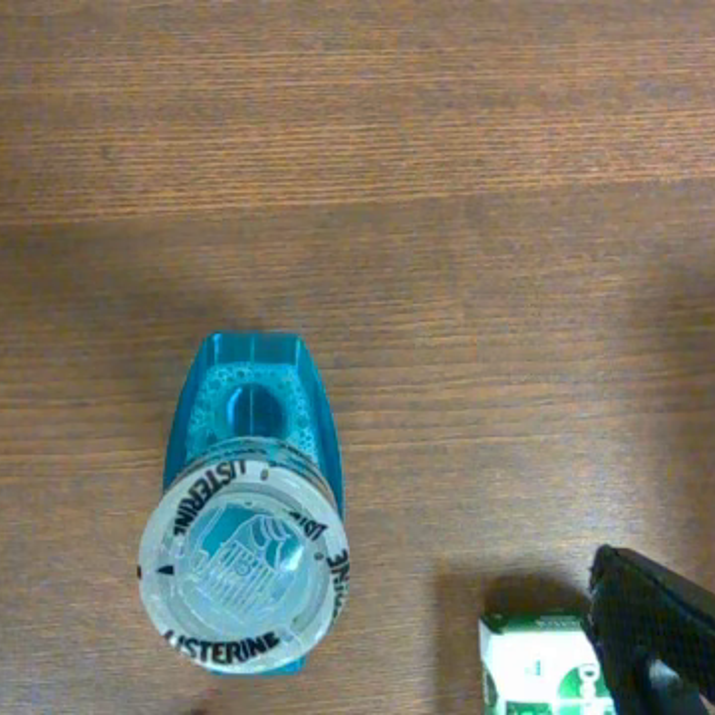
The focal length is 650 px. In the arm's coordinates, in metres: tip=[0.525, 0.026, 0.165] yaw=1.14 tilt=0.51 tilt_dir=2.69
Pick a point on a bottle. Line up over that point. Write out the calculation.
Bottle: at (249, 604)
Going straight down, the gripper lands at: (281, 586)
Gap right in the image ~ -0.005 m
Gap up in the image ~ -0.002 m
Image right, in the arm's axes = (cos(yaw), sin(yaw)) = (cos(1.14), sin(1.14)) = (0.418, 0.909)
Image up, in the arm's axes = (-sin(yaw), cos(yaw)) = (-0.909, 0.418)
Move = gap right * image right + gap up * image up = -0.005 * (0.418, 0.909) + (-0.002) * (-0.909, 0.418) = (0.000, -0.005) m
New position = tip + move = (0.525, 0.026) + (0.000, -0.005) = (0.525, 0.021) m
Length of the move = sqrt(0.000**2 + (-0.005)**2) = 0.005 m
Already lined up (within 0.02 m)? 0.005 < 0.02, so yes
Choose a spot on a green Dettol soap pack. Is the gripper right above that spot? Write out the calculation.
Green Dettol soap pack: at (545, 676)
Going straight down, the gripper lands at: (281, 586)
Gap right in the image ~ 0.100 m
Gap up in the image ~ -0.077 m
Image right, in the arm's axes = (cos(yaw), sin(yaw)) = (cos(1.14), sin(1.14)) = (0.418, 0.909)
Image up, in the arm's axes = (-sin(yaw), cos(yaw)) = (-0.909, 0.418)
Move = gap right * image right + gap up * image up = 0.100 * (0.418, 0.909) + (-0.077) * (-0.909, 0.418) = (0.112, 0.059) m
New position = tip + move = (0.525, 0.026) + (0.112, 0.059) = (0.637, 0.085) m
Length of the move = sqrt(0.112**2 + 0.059**2) = 0.127 m
Lined up (within 0.02 m)? 0.127 >= 0.02, so no
